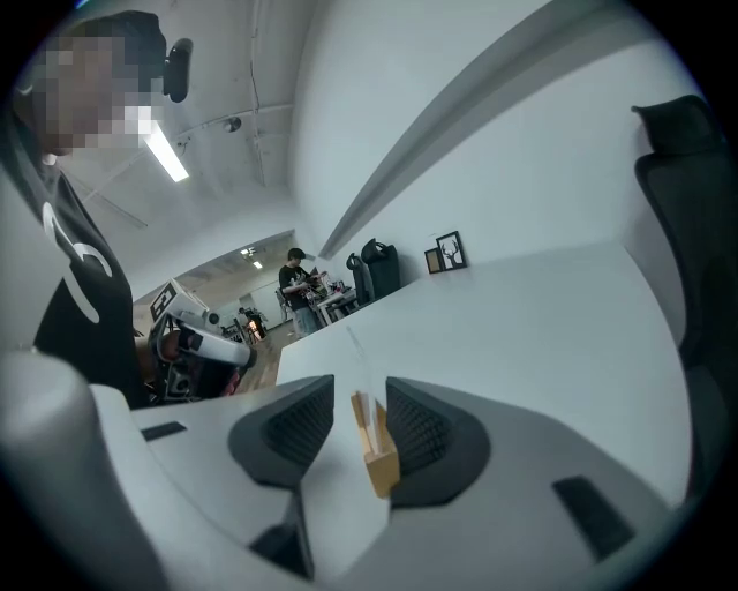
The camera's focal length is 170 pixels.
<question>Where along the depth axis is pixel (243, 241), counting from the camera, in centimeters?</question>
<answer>Roughly 234.2 cm</answer>
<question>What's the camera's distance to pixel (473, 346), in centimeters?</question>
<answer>Roughly 27.1 cm</answer>
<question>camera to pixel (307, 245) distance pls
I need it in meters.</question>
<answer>Roughly 2.769 m</answer>
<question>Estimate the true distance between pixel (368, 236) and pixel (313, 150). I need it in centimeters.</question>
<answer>Roughly 102.0 cm</answer>
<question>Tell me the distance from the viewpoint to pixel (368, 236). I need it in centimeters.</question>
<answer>Roughly 154.7 cm</answer>
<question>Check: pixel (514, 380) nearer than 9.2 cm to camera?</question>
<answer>No</answer>
